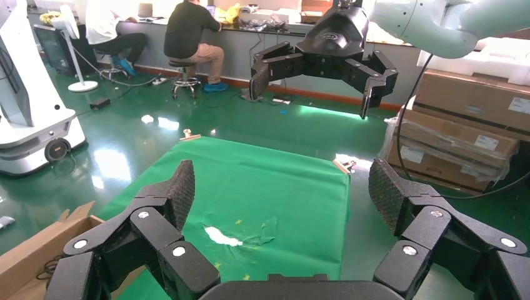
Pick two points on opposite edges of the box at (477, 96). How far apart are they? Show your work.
Physical span ~ 29.8 cm
Endpoints: (470, 126), (482, 77)
Span in the image = sqrt((482 - 470)**2 + (126 - 77)**2) = 50 px
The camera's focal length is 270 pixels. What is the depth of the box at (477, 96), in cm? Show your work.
Distance = focal length * physical span / span in the image = 270 * 29.8 / 50 = 160.9 cm
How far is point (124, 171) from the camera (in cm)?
217.5
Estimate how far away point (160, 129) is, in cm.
275.4
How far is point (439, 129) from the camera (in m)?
1.780
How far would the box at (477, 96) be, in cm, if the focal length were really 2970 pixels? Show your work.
Distance = focal length * physical span / span in the image = 2970 * 29.8 / 50 = 1770.1 cm
